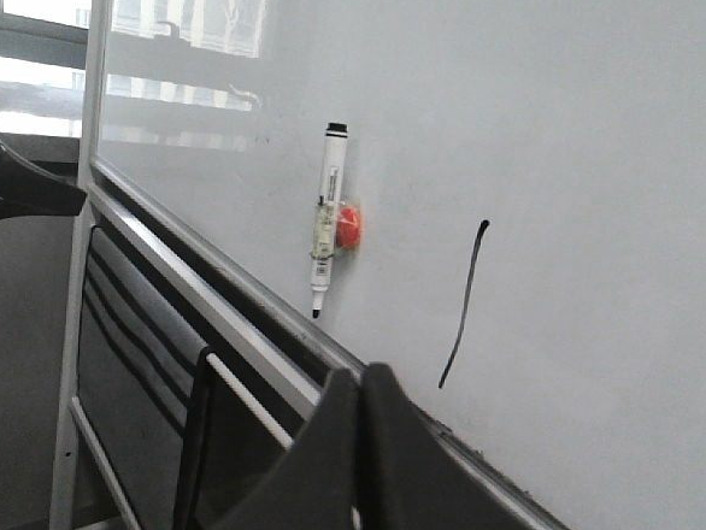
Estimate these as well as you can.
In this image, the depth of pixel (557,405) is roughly 0.296 metres.
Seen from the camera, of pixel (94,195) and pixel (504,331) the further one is pixel (94,195).
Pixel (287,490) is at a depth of 0.073 metres.
